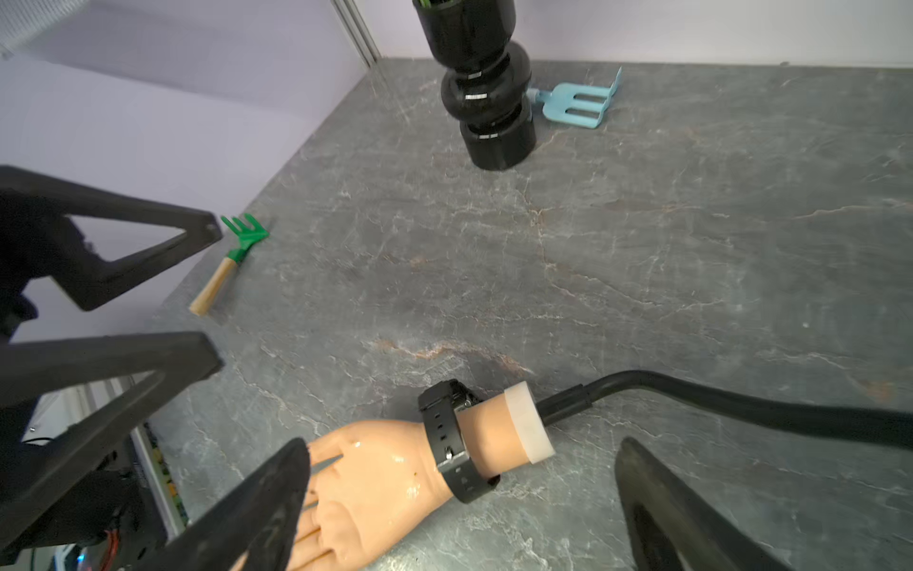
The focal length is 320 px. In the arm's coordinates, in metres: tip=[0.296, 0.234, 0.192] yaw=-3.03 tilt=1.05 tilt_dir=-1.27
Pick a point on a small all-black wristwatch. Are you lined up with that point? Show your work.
Small all-black wristwatch: pixel (471, 482)
Where the gripper would land, going straight down: (538, 480)
Offset right in the picture ≈ -0.032 m
Offset up in the picture ≈ -0.002 m
Picture right, in the arm's axes = (cos(yaw), sin(yaw)) = (cos(-3.03), sin(-3.03)) = (-0.994, -0.111)
Picture up, in the arm's axes = (-sin(yaw), cos(yaw)) = (0.111, -0.994)
Move = offset right × picture right + offset up × picture up = -0.032 × (-0.994, -0.111) + (-0.002) × (0.111, -0.994) = (0.032, 0.006) m
New position = tip + move = (0.296, 0.234) + (0.032, 0.006) = (0.328, 0.240) m
Distance to move = √(0.032² + 0.006²) = 0.033 m
Lined up (within 0.02 m)? 0.033 ≥ 0.02, so no
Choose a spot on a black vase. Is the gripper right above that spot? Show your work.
Black vase: pixel (467, 28)
Where the gripper would land, going straight down: (538, 480)
Offset right in the picture ≈ -0.005 m
Offset up in the picture ≈ 0.332 m
Picture right, in the arm's axes = (cos(yaw), sin(yaw)) = (cos(-3.03), sin(-3.03)) = (-0.994, -0.111)
Picture up, in the arm's axes = (-sin(yaw), cos(yaw)) = (0.111, -0.994)
Move = offset right × picture right + offset up × picture up = -0.005 × (-0.994, -0.111) + 0.332 × (0.111, -0.994) = (0.042, -0.329) m
New position = tip + move = (0.296, 0.234) + (0.042, -0.329) = (0.338, -0.095) m
Distance to move = √(0.042² + (-0.329)²) = 0.332 m
Lined up (within 0.02 m)? 0.332 ≥ 0.02, so no
